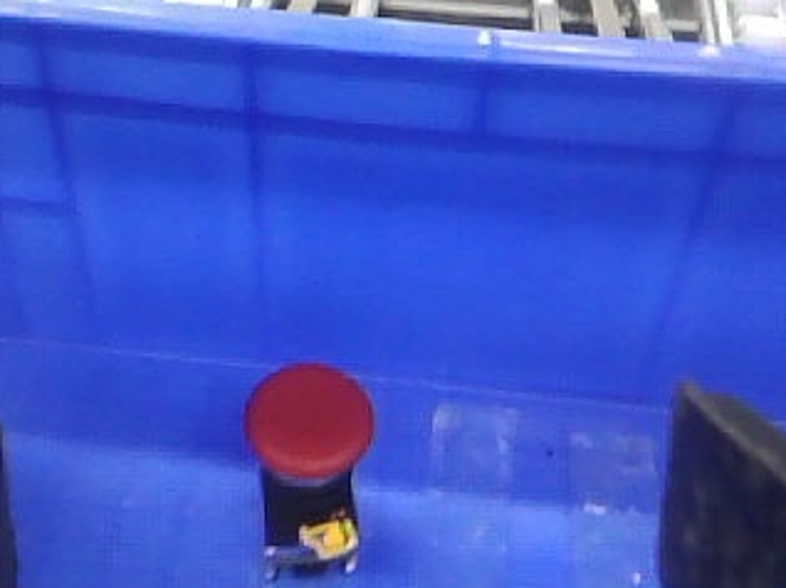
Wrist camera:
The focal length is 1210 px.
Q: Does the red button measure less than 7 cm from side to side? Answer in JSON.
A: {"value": true}
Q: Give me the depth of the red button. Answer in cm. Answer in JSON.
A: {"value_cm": 35.5}
